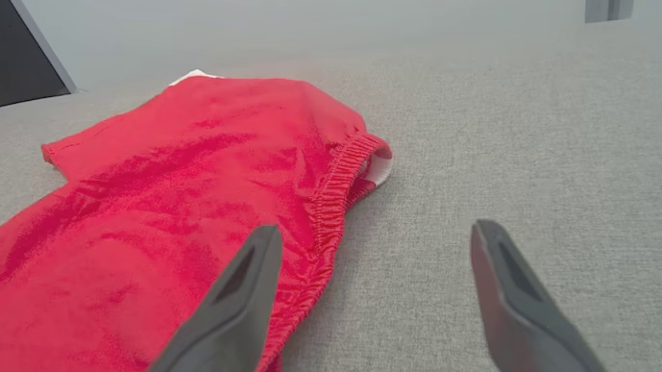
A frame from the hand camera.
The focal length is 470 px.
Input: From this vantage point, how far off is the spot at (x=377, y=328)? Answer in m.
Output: Depth: 0.210 m.
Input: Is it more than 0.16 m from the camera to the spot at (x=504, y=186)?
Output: yes
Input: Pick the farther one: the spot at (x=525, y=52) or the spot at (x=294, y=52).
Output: Probably the spot at (x=294, y=52).
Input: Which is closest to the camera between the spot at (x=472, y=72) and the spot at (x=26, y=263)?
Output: The spot at (x=26, y=263) is nearer the lens.
